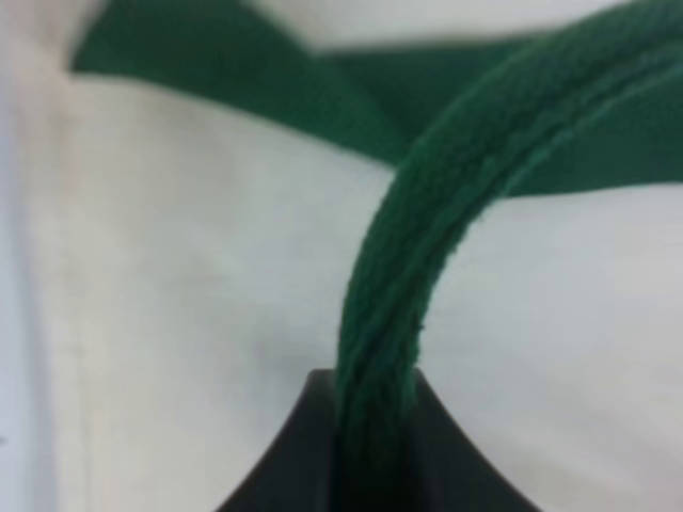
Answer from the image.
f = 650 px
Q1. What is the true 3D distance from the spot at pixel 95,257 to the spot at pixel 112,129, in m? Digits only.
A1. 0.042

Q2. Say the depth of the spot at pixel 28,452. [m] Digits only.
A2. 0.236

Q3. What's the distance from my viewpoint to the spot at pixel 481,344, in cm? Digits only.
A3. 21.7

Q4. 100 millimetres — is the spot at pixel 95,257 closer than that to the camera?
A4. no

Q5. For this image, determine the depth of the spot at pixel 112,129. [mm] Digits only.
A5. 202

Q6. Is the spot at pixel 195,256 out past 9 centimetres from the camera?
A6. yes

